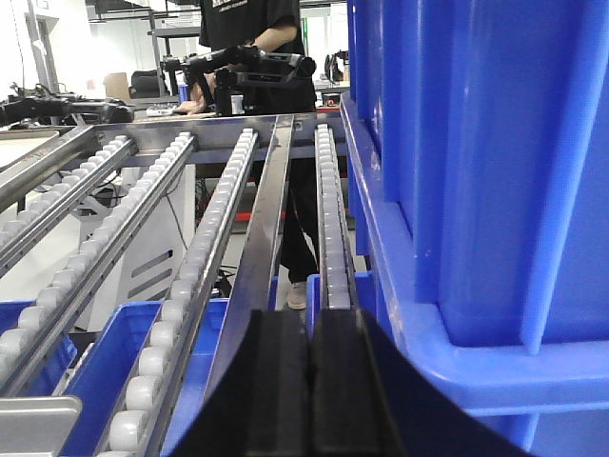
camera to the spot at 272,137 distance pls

95.1 cm.

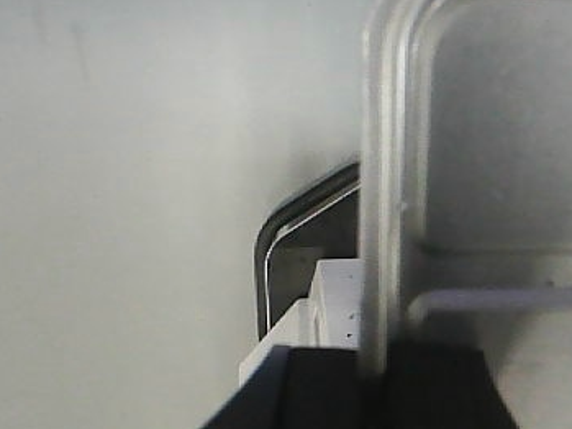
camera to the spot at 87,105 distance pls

99.1 cm.

